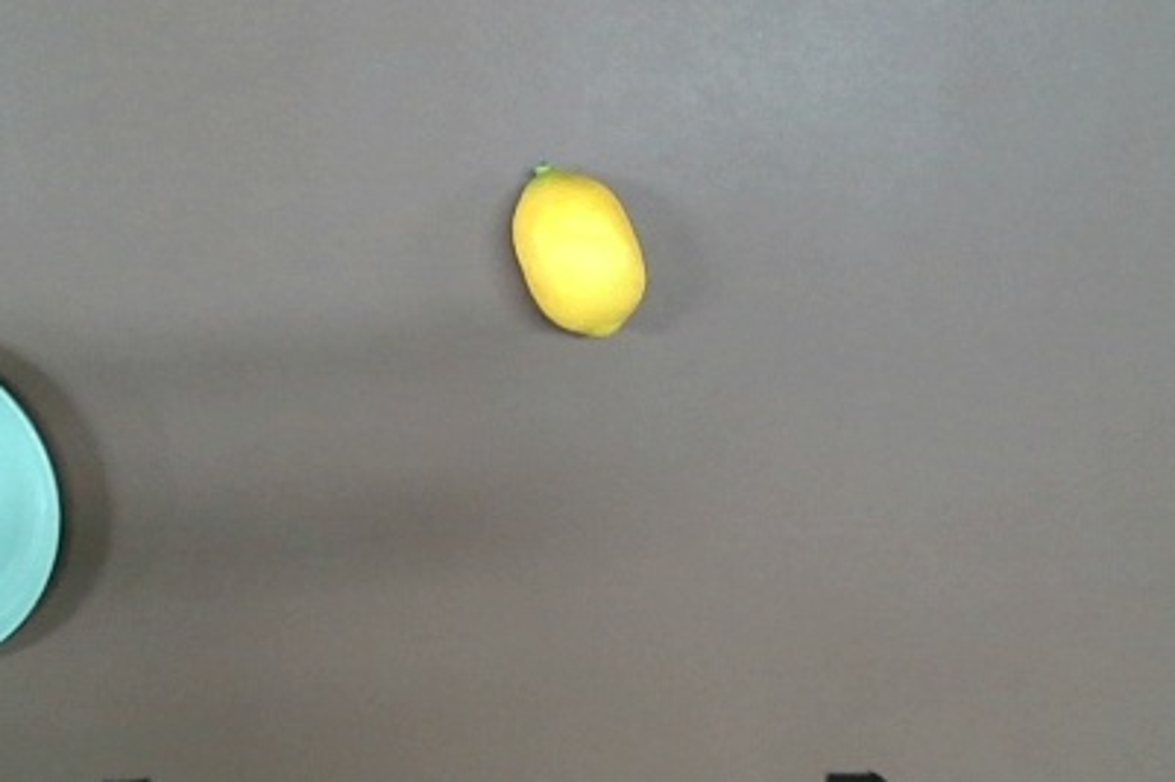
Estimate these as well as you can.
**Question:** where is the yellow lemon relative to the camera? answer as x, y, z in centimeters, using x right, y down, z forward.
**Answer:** (0.1, -7.1, 55.8)

